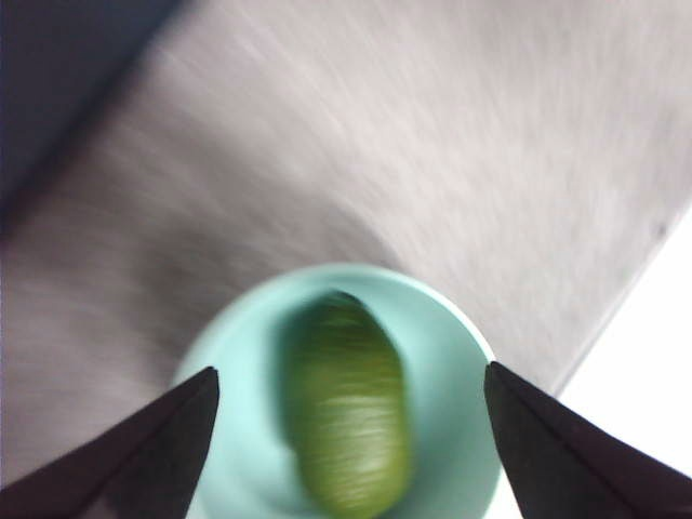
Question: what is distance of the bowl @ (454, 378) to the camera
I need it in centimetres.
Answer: 19.9 cm

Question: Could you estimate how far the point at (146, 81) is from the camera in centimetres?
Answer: 20.8 cm

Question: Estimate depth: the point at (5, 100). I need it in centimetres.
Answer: 19.8 cm

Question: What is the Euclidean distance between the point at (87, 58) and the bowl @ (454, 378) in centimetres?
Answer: 20.0 cm

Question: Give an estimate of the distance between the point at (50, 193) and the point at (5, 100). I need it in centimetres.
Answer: 4.1 cm

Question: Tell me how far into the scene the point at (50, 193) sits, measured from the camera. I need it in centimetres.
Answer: 20.2 cm

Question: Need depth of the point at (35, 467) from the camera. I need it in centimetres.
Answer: 20.2 cm

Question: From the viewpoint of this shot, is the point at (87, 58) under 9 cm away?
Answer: no

